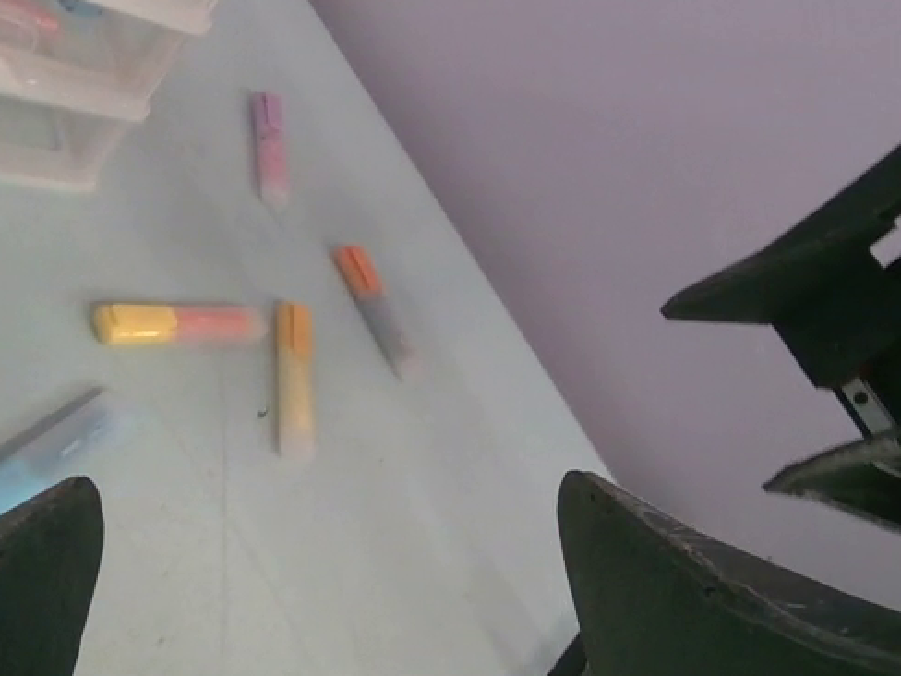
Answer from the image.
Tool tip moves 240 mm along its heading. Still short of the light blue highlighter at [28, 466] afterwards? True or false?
false
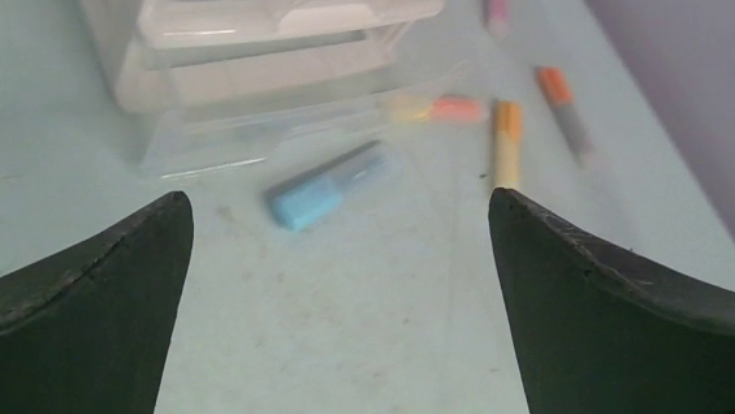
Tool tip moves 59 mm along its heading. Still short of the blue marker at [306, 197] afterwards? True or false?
true
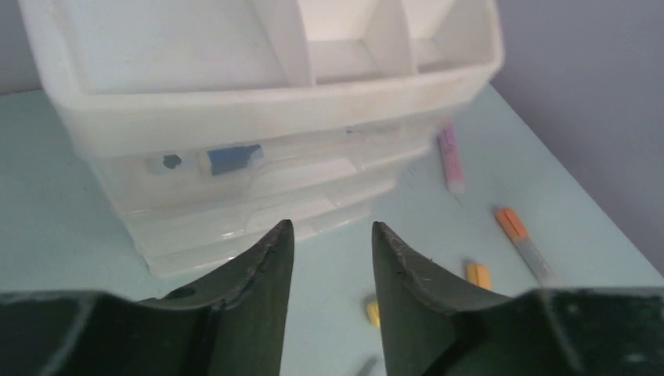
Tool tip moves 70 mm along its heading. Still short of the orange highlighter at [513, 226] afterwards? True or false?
true
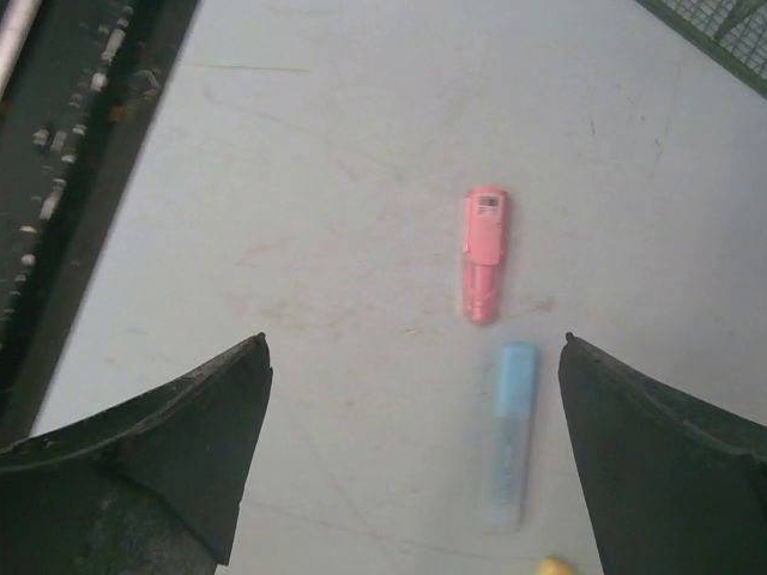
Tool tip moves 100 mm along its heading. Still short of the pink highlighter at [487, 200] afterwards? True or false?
true
